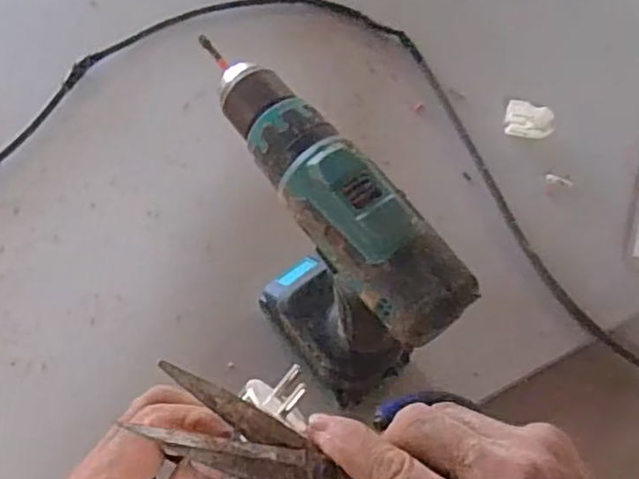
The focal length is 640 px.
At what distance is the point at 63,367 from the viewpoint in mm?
503

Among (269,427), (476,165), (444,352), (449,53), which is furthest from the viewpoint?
(449,53)

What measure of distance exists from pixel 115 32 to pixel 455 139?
35.5 centimetres

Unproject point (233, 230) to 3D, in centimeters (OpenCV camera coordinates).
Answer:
(-7.4, -0.8, 55.2)

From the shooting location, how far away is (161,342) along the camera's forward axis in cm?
51.8

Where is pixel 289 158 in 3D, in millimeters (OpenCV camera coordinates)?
(-16, -44, 342)

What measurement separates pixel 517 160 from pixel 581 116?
0.300 feet

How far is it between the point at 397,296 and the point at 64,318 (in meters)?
0.32

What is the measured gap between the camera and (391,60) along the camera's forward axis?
0.64 metres

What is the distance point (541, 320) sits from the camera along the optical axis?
1.740ft

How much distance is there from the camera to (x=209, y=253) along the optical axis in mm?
547

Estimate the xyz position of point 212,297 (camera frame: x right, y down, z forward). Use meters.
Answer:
(-0.089, 0.049, 0.536)

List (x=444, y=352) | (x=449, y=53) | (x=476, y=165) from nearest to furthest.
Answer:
(x=444, y=352) < (x=476, y=165) < (x=449, y=53)

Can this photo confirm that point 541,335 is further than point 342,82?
No

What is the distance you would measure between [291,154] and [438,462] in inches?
6.70

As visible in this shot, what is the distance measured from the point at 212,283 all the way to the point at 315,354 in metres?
0.13

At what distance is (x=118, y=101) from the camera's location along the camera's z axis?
0.60 m

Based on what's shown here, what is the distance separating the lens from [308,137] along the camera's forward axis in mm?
342

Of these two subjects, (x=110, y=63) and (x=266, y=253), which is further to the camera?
(x=110, y=63)

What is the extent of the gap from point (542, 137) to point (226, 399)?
1.493ft

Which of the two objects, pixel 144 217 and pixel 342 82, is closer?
pixel 144 217

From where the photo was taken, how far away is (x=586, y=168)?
597 mm

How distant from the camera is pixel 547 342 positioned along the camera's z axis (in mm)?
523
